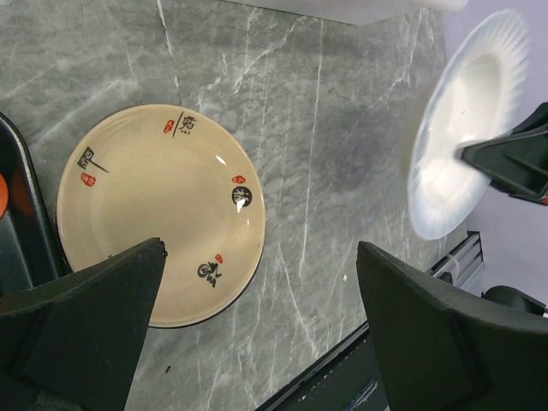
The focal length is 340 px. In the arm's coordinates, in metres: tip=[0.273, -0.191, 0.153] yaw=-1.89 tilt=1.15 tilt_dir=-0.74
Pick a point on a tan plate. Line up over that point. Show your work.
Tan plate: at (157, 171)
Going straight down, the gripper lands at: (141, 243)
Error right in the image ≈ 0.000 m
Error up in the image ≈ 0.053 m
Image right, in the arm's axes = (cos(yaw), sin(yaw)) = (cos(-1.89), sin(-1.89)) = (-0.314, -0.949)
Image up, in the arm's axes = (-sin(yaw), cos(yaw)) = (0.949, -0.314)
Move = error right × image right + error up × image up = 0.000 × (-0.314, -0.949) + 0.053 × (0.949, -0.314) = (0.050, -0.017) m
New position = tip + move = (0.273, -0.191) + (0.050, -0.017) = (0.323, -0.208) m
Distance to move = √(0.050² + (-0.017)²) = 0.053 m
Already lined up (within 0.02 m)? 0.053 ≥ 0.02, so no
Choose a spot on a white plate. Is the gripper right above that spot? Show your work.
White plate: at (473, 104)
Going straight down, the gripper lands at: (141, 243)
Error right in the image ≈ 0.243 m
Error up in the image ≈ 0.131 m
Image right, in the arm's axes = (cos(yaw), sin(yaw)) = (cos(-1.89), sin(-1.89)) = (-0.314, -0.949)
Image up, in the arm's axes = (-sin(yaw), cos(yaw)) = (0.949, -0.314)
Move = error right × image right + error up × image up = 0.243 × (-0.314, -0.949) + 0.131 × (0.949, -0.314) = (0.048, -0.272) m
New position = tip + move = (0.273, -0.191) + (0.048, -0.272) = (0.321, -0.463) m
Distance to move = √(0.048² + (-0.272)²) = 0.276 m
Lined up (within 0.02 m)? 0.276 ≥ 0.02, so no
